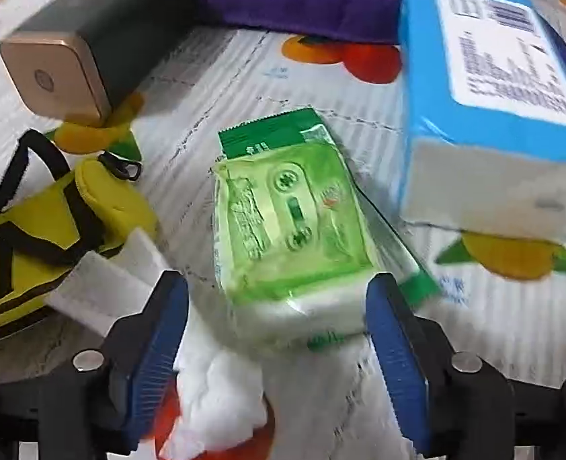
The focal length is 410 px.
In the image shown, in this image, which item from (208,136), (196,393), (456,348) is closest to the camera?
(196,393)

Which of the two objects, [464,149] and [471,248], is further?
[471,248]

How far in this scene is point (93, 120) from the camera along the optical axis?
0.229 meters

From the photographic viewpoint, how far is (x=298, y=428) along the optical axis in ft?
0.452

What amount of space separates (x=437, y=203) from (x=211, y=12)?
22.0 centimetres

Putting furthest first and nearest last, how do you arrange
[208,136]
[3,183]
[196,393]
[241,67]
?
[241,67]
[208,136]
[3,183]
[196,393]

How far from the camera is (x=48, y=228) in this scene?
174 mm

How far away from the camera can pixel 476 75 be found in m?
0.154

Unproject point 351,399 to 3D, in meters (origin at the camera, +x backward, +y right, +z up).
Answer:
(-0.143, 0.025, -0.063)

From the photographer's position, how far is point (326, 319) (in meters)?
0.140

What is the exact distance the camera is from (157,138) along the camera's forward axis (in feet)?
0.732

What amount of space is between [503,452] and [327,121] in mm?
198

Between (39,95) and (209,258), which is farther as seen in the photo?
(39,95)

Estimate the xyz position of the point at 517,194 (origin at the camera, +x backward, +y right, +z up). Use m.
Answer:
(-0.152, 0.097, 0.012)

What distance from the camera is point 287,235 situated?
14.5 cm

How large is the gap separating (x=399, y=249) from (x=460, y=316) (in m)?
0.040

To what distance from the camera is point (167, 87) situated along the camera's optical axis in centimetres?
25.1

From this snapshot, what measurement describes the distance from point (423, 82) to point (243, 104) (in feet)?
0.382

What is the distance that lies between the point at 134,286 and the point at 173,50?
20.3cm

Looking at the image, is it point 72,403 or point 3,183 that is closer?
point 72,403

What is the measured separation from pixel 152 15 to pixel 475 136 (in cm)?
21.2

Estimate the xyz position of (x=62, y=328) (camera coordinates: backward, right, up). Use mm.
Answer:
(-160, -96, -46)

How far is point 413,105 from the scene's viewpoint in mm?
150
